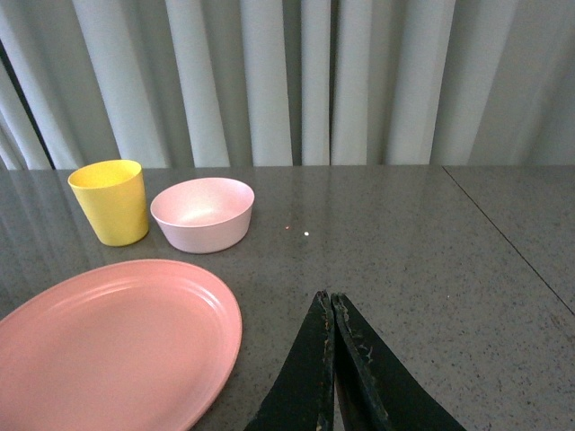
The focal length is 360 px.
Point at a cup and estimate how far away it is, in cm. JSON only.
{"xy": [106, 188], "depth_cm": 36.9}
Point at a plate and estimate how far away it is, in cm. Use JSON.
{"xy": [128, 346], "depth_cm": 29.2}
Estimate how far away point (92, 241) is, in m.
0.436
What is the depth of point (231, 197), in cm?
47.3
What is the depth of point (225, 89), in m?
0.568
